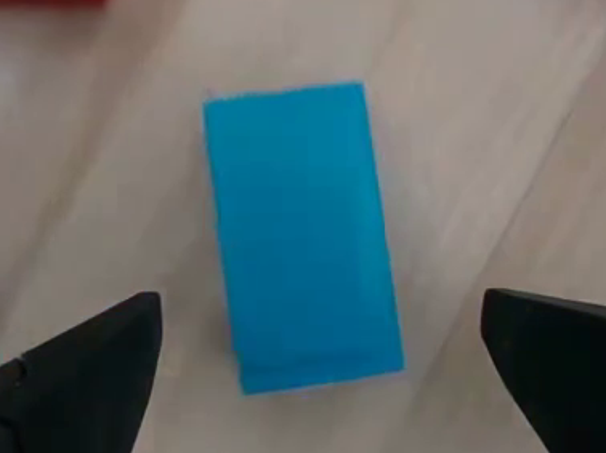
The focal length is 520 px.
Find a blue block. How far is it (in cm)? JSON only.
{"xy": [302, 239], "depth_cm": 10.9}
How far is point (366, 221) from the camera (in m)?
0.11
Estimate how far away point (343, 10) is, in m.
0.13
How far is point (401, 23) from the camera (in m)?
0.13
